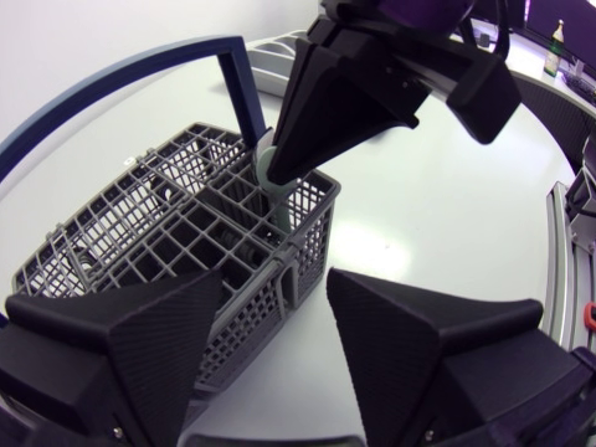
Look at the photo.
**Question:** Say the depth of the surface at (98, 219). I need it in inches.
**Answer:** 6.6in.

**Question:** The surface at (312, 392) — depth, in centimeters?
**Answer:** 20.3cm.

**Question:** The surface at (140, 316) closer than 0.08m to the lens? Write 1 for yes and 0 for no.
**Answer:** 1

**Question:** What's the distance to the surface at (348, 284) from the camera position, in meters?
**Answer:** 0.091m.

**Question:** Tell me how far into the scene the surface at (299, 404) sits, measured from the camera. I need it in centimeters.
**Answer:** 19.7cm.

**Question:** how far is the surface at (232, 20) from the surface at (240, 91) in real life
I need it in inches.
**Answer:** 32.0in.

